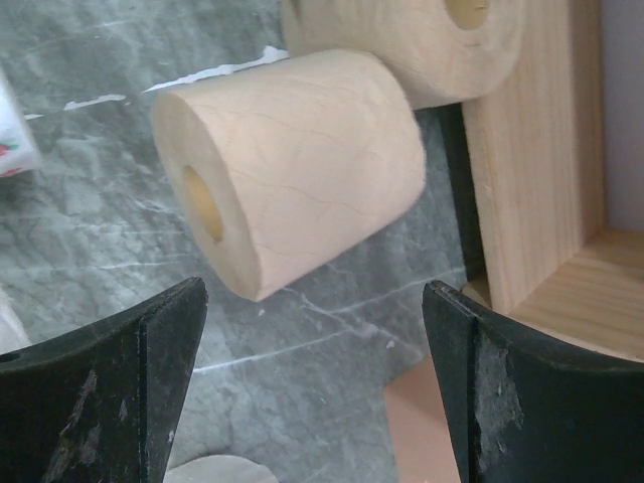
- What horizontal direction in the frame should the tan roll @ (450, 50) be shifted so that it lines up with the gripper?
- left
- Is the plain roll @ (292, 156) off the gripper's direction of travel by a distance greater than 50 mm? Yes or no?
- no
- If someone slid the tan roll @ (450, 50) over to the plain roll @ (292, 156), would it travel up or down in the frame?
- down
